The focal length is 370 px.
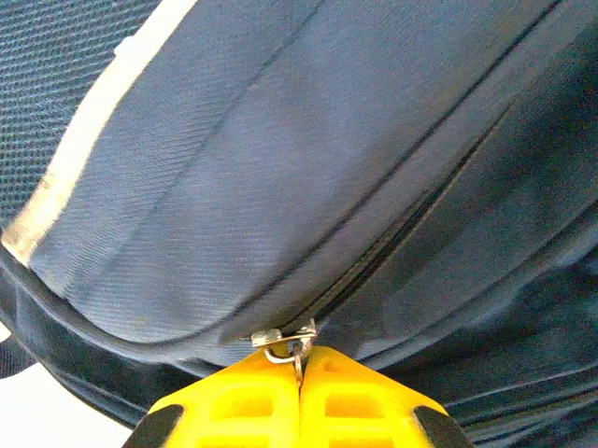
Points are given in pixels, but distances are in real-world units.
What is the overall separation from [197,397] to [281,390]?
0.050 feet

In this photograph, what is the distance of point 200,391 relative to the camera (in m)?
0.068

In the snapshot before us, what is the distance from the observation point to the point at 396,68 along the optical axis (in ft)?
0.231

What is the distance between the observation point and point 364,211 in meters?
0.081

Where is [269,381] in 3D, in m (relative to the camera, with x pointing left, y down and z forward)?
(0.006, 0.030, 0.072)

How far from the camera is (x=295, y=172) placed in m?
0.076

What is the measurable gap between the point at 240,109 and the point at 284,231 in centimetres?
2.7

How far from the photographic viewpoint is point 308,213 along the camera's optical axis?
79mm

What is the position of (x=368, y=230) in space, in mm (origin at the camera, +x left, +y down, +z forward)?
(-16, 1, 83)

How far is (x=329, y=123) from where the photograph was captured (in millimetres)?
73

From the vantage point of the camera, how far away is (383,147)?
74 millimetres

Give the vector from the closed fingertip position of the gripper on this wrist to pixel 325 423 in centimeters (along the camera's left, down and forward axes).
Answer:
(-0.4, -0.5, -3.4)

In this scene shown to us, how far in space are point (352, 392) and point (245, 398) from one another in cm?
2.1

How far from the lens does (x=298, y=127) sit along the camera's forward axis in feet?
0.241

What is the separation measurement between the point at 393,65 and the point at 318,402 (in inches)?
2.53

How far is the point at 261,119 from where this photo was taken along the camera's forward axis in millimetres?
74

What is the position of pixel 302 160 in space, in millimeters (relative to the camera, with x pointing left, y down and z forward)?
(-1, -14, 75)

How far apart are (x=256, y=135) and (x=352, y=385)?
0.053 metres

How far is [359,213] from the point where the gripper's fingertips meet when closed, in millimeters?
43

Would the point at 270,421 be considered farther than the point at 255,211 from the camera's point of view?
No

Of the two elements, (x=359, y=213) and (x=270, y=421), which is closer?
(x=270, y=421)

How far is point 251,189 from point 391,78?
36 millimetres
